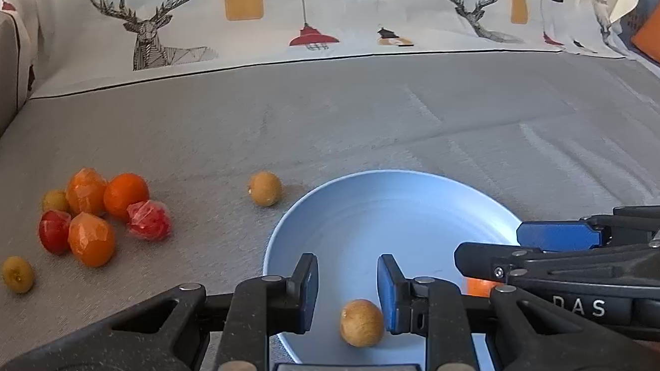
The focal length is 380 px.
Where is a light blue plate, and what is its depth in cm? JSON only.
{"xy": [400, 210], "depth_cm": 29.4}
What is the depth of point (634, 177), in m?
0.390
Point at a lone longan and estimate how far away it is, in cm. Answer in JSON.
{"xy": [265, 189], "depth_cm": 28.2}
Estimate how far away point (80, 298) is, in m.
0.194
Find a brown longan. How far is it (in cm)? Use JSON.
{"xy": [362, 322], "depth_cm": 19.8}
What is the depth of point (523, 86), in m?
0.542
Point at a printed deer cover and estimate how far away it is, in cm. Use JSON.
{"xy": [159, 14], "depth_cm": 47.6}
